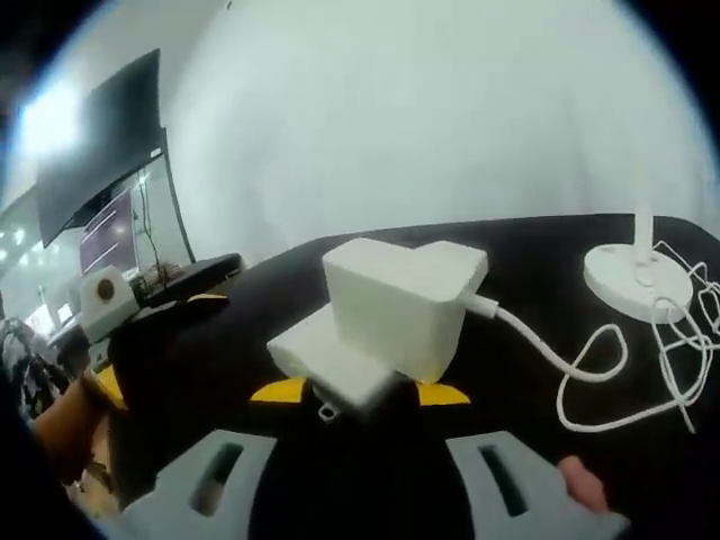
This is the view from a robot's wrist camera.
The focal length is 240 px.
1. distance camera the point at (189,248)
194.4 cm
2. For this image, determine the depth of the point at (387,212).
60.8 cm
3. distance from the point at (482,234) to the point at (189,248)?
251.4 cm
4. I want the depth gap: how far behind the point at (482,234) is the point at (258,261)?
78.0 cm
5. What's the range from the camera to the point at (550,232)?
28.3 cm
6. What's the distance from my viewpoint to the point at (288,347)?
12.7 cm
